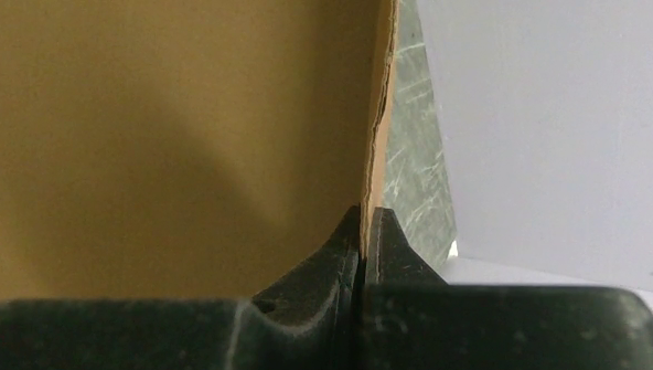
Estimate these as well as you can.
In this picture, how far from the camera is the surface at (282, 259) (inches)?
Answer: I'd say 6.7 inches.
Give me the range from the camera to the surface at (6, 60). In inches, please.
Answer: 7.4 inches from the camera.
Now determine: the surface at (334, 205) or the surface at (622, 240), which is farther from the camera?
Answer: The surface at (622, 240) is further.
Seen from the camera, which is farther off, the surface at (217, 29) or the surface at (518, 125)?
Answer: The surface at (518, 125) is the more distant one.
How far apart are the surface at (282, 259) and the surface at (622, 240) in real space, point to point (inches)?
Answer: approx 24.0 inches
